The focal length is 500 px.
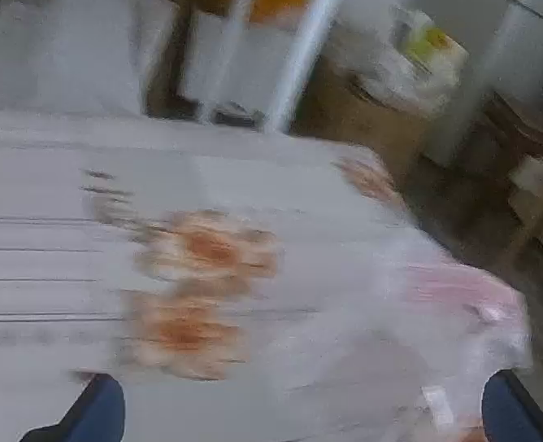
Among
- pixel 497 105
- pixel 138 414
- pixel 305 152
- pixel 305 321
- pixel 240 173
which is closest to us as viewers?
pixel 138 414

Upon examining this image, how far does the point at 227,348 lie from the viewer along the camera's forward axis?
303 millimetres

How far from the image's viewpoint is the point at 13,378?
0.235 meters

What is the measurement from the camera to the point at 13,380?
234mm

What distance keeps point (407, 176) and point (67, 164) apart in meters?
1.540

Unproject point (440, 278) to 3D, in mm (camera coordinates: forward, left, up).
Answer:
(308, -108, -37)

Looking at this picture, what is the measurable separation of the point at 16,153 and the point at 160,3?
950mm

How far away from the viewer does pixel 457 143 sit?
1.759 metres

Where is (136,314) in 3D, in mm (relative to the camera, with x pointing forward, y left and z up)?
(302, 85, -58)

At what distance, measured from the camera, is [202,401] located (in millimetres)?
267

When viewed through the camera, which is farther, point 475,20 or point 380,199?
point 475,20

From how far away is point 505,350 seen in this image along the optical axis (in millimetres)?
290

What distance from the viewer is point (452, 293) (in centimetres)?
30.0

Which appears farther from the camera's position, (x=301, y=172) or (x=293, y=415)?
(x=301, y=172)

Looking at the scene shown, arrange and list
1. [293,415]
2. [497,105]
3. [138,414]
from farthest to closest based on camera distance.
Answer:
[497,105], [293,415], [138,414]

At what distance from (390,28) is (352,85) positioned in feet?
2.525

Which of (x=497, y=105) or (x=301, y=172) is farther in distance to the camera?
(x=497, y=105)

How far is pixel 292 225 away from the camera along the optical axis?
0.431 meters

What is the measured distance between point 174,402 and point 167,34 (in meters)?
1.183

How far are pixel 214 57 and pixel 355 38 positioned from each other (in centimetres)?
49.3

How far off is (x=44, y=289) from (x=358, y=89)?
1.330 meters

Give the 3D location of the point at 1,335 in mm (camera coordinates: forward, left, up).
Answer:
(253, 157, -63)

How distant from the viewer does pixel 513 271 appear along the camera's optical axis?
4.900ft
